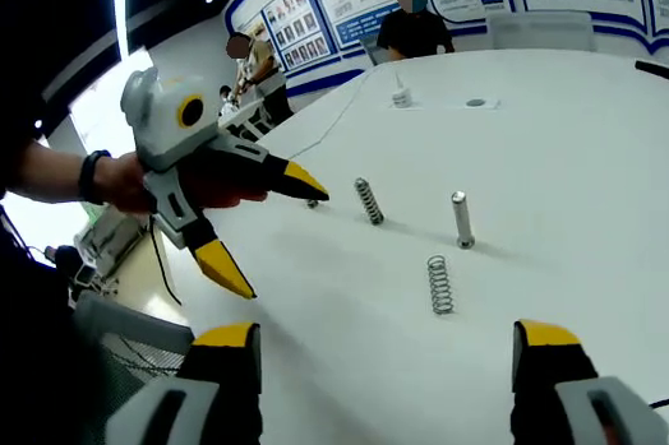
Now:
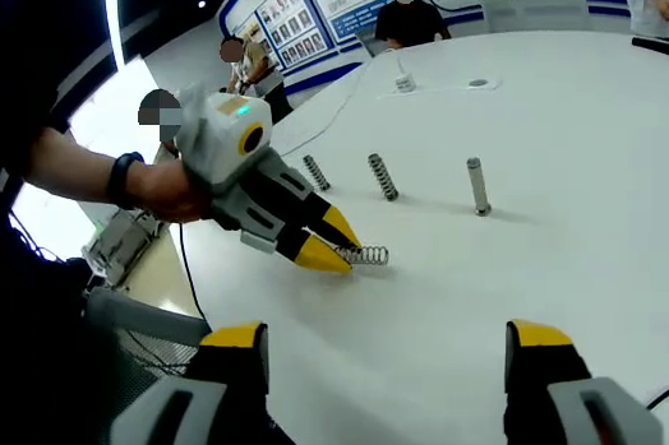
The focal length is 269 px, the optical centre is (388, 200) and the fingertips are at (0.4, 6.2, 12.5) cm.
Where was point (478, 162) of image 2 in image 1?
[463, 198]
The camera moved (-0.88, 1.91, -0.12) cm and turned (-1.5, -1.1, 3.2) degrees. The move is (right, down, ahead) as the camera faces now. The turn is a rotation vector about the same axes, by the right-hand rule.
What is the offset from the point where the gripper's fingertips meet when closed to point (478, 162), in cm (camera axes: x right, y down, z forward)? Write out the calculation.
Same point in image 1: (463, 198)
Lens distortion: small
Without the rotation = (463, 198) rotated by (1.5, 1.1, -3.2) degrees = (468, 187)
Parallax in y = 187 - 162 = 25 px
Pixels from centre = 187 - 200 = -13 px
Depth = (focal length * move down - pixels from centre * move ahead) / parallax = (269 * 1.91 - (-13) * (-0.12)) / 25 = (513.79 - 1.56) / 25 = 512.23 / 25 = 20.5 cm
Right of the camera: about 7.2 cm
Down from the camera: about -3.0 cm
Offset = (right, down, depth) - fingertips = (7.2, -3.0, 20.5) - (0.4, 6.2, 12.5) = (6.8, -9.2, 8.0) cm
Between the fingers? no
